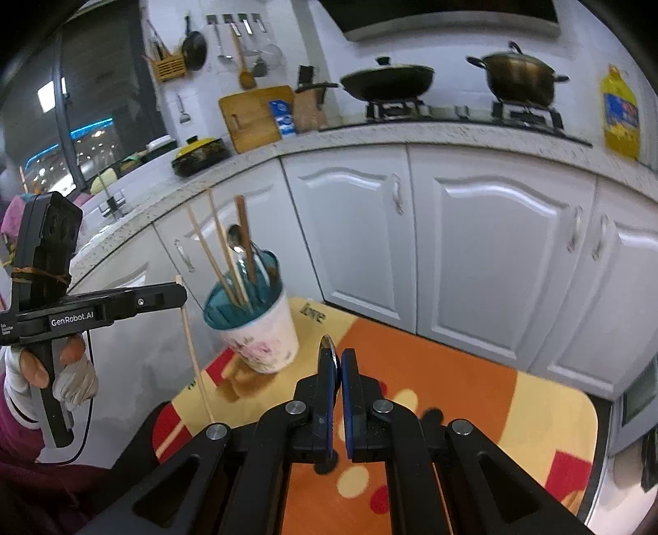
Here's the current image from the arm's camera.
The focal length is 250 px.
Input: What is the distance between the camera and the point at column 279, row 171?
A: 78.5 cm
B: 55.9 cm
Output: A
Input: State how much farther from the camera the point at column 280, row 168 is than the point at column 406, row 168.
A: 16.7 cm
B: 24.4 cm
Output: B
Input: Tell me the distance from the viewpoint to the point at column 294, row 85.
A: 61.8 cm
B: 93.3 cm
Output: B
